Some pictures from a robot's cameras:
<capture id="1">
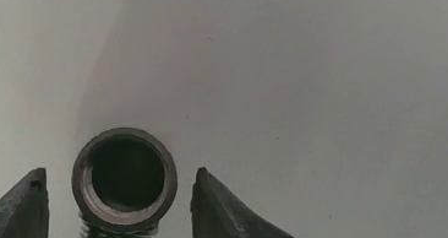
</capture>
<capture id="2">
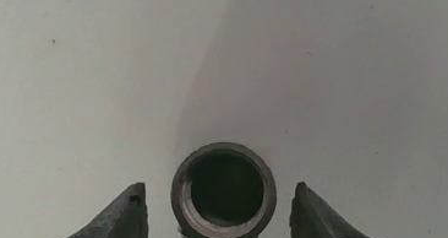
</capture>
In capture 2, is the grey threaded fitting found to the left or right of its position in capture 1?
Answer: Right.
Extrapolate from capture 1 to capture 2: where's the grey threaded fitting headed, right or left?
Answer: Right.
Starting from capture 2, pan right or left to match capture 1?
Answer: Right.
